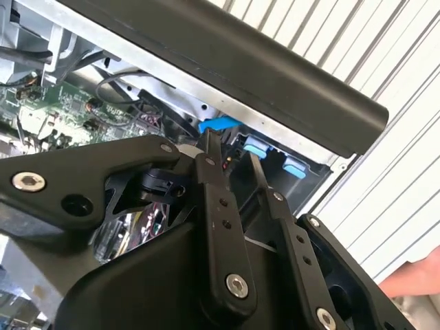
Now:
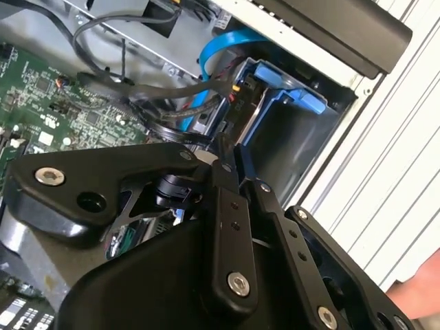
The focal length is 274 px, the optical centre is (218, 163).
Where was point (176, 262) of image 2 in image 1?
on the gripper
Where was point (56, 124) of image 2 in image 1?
[90, 137]
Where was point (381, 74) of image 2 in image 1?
[356, 154]
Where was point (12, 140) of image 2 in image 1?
hidden
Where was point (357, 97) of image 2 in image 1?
[332, 172]
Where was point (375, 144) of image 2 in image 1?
[384, 154]
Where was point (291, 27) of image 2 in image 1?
[272, 119]
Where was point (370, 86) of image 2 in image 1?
[345, 163]
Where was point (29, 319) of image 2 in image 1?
hidden
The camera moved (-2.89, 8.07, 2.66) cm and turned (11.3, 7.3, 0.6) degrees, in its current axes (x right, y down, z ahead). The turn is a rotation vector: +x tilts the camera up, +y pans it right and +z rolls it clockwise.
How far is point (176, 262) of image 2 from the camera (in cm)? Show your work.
Same point in image 1: it moves with the camera, so can't triangulate
Depth: about 7.3 cm
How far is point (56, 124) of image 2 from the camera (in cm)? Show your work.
Same point in image 1: (90, 137)
Lens distortion: small
With the camera's turn undone = (90, 137) rotated by (-11.3, -7.3, -0.6) degrees = (44, 193)
Parallax in y = 193 - 124 = 69 px
Pixels from centre = 193 - 163 = 30 px
Depth = (focal length * move down - pixels from centre * move ahead) / parallax = (274 * 8.07 - 30 * 2.66) / 69 = (2211.18 - 79.8) / 69 = 2131.38 / 69 = 30.9 cm
